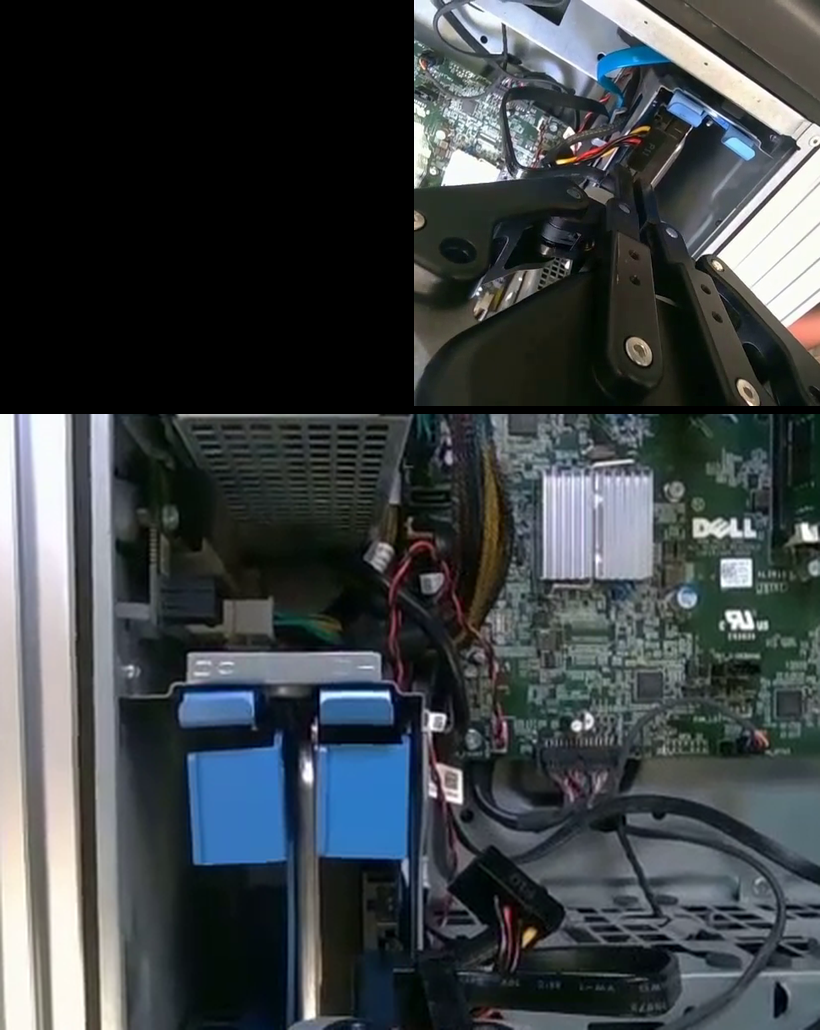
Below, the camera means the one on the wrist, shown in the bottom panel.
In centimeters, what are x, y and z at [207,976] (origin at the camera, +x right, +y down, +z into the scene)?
(-7.1, 9.0, 26.9)

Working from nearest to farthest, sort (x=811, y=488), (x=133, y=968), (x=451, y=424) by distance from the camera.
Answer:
(x=133, y=968) → (x=451, y=424) → (x=811, y=488)

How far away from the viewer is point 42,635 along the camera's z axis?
0.317 m

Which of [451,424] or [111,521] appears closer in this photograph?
[111,521]

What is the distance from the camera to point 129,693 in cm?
17.1

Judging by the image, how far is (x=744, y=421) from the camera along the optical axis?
1.087 ft

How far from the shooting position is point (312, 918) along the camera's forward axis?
18.6cm

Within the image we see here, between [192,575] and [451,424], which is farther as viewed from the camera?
[451,424]

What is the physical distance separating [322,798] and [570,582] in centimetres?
18.2

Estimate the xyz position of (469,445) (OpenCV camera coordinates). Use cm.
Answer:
(1.8, -8.6, 24.9)

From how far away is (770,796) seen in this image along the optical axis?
348 millimetres

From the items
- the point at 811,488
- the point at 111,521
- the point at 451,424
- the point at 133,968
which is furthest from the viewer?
the point at 811,488

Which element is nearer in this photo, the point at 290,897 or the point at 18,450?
the point at 290,897

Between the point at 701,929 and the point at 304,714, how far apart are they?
19.1 centimetres

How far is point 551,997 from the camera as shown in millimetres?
168

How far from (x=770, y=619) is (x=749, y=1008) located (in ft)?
0.529

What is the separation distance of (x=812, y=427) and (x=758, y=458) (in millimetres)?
23

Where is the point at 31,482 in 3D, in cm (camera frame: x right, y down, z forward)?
(-15.8, -10.0, 31.7)

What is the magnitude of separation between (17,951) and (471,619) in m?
0.232

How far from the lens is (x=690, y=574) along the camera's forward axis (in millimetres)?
331

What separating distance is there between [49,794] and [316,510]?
17.0 centimetres

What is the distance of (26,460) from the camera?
317 mm

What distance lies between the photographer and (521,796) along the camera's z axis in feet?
1.082
